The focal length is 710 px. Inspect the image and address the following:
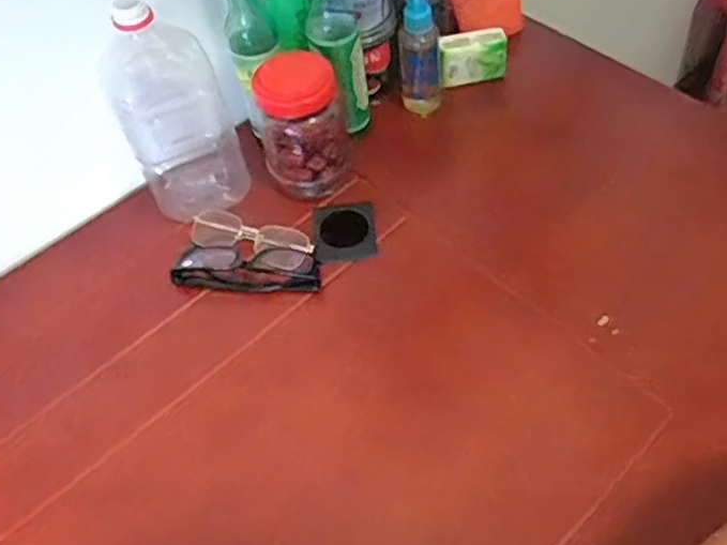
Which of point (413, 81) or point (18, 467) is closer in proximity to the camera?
point (18, 467)

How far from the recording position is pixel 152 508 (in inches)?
21.51

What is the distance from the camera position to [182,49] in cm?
61.8

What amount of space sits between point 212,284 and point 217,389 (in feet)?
0.320

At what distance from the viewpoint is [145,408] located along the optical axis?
1.989 ft

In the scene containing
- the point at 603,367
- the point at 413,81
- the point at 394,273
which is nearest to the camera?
the point at 603,367

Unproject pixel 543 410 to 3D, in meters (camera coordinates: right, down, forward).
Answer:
(0.144, 0.111, 0.567)

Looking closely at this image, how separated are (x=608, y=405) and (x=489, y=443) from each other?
99 millimetres

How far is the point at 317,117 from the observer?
62.8 cm

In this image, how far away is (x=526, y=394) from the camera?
57.6cm

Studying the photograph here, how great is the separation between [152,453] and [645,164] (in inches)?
23.14

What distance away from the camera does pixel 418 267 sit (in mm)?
638

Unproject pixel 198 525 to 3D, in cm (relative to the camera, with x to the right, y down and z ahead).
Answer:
(-12.3, 18.9, 54.9)

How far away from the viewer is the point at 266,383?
614 millimetres

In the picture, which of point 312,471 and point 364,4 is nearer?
point 312,471

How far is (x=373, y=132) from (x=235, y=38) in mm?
190

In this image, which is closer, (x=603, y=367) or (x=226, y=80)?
(x=603, y=367)

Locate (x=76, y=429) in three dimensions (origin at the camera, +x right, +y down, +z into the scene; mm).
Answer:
(-229, 126, 591)

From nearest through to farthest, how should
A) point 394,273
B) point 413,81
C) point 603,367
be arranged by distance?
point 603,367
point 394,273
point 413,81

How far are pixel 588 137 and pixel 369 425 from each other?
431 millimetres

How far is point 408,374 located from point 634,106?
1.286 feet

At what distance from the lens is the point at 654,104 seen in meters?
0.737

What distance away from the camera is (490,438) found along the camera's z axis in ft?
1.884
